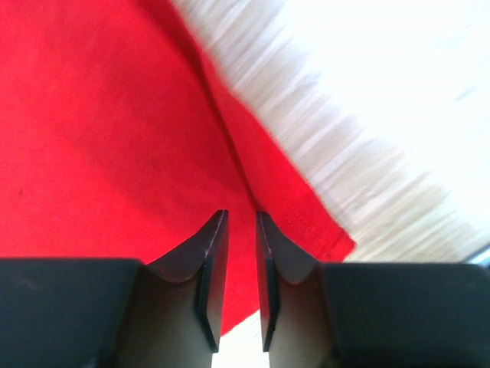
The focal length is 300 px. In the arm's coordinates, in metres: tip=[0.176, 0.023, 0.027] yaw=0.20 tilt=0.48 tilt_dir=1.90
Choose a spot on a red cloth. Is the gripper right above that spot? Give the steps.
Red cloth: at (126, 139)
Going straight down, the gripper lands at: (243, 202)
Error right in the picture ≈ -0.060 m
Error up in the picture ≈ 0.035 m
Picture right, in the arm's axes = (cos(yaw), sin(yaw)) = (cos(0.20), sin(0.20)) = (0.980, 0.199)
Picture up, in the arm's axes = (-sin(yaw), cos(yaw)) = (-0.199, 0.980)
Move = error right × picture right + error up × picture up = -0.060 × (0.980, 0.199) + 0.035 × (-0.199, 0.980) = (-0.066, 0.022) m
Target = tip + move = (0.176, 0.023) + (-0.066, 0.022) = (0.110, 0.045) m
Length of the move = √((-0.066)² + 0.022²) = 0.070 m
Lined up (within 0.02 m)? 0.070 ≥ 0.02, so no
